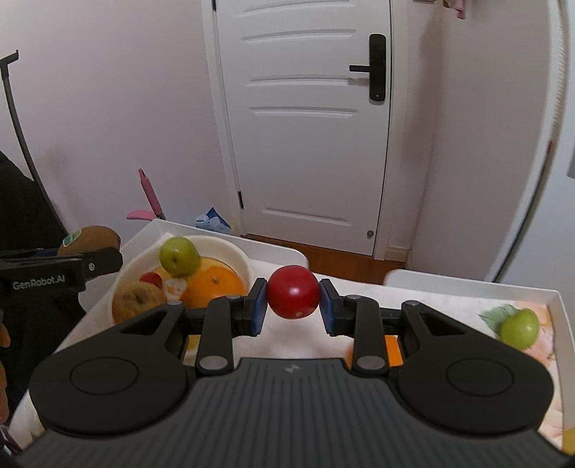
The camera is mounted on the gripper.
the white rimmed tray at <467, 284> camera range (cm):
27.6
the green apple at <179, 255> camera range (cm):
32.8
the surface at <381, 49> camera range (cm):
80.6
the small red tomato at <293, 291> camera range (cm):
12.5
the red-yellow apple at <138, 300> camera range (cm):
24.2
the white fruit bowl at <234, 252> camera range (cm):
35.2
